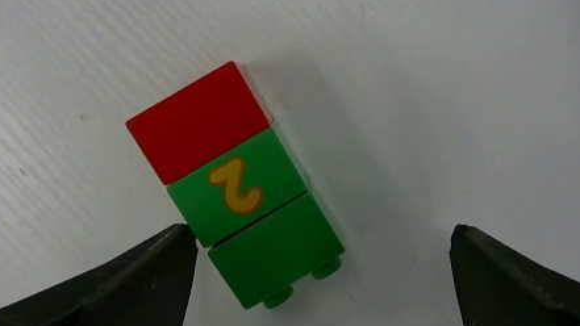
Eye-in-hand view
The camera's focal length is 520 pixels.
[INFO] true width of the green brick located at (270, 175) (centimeters): 2
[INFO] the green brick located at (270, 175) len (centimeters): 3
